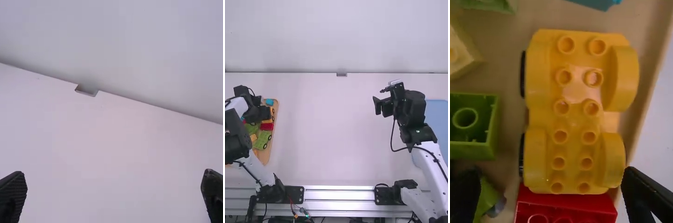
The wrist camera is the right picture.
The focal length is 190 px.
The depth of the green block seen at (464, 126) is 11 cm.
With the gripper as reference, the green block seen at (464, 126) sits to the left.
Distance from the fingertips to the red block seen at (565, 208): 3 cm.
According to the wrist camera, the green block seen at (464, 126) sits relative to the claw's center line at 2 cm up.
